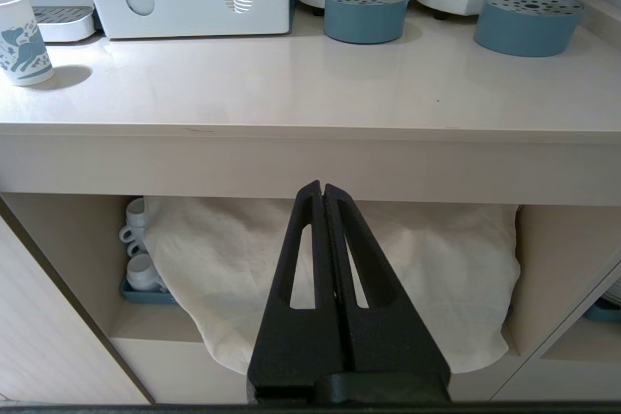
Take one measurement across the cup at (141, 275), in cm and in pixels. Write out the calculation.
True size ≈ 7.9 cm
Edges: (132, 257), (150, 291)
Apparent size = √((150 − 132)² + (291 − 257)²) = 38 px
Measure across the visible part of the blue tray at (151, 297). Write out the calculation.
True size ≈ 11.1 cm
Edges: (120, 287), (171, 304)
Apparent size = √((171 − 120)² + (304 − 287)²) = 54 px
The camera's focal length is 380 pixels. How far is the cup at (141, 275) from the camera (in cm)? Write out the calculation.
Depth = focal length × true size ÷ apparent size = 380 × 7.9 ÷ 38 = 79.0 cm
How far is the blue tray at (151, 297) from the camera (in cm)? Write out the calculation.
Depth = focal length × true size ÷ apparent size = 380 × 11.1 ÷ 54 = 78.1 cm
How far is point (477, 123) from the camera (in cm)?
37.3
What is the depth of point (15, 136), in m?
0.42
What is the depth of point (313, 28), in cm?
58.5
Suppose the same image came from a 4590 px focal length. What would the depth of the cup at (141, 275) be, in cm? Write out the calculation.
Depth = focal length × true size ÷ apparent size = 4590 × 7.9 ÷ 38 = 954.2 cm
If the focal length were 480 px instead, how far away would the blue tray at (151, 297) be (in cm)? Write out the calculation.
Depth = focal length × true size ÷ apparent size = 480 × 11.1 ÷ 54 = 98.7 cm
